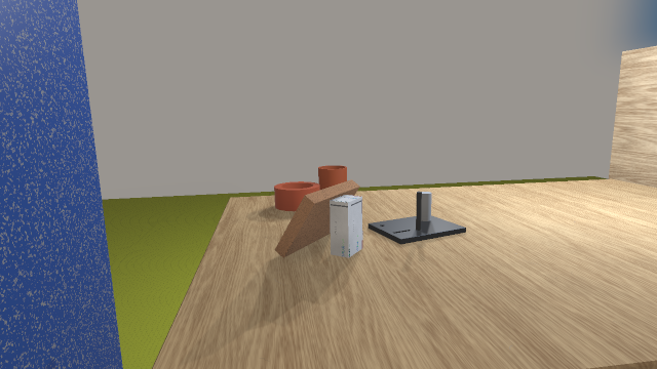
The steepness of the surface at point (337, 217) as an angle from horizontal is 90 degrees.
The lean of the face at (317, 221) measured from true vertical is 33 degrees.
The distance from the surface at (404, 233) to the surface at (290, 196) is 297 millimetres.
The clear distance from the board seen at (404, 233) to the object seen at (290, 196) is 187 millimetres.
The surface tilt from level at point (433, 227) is 1 degree.
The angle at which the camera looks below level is 10 degrees.
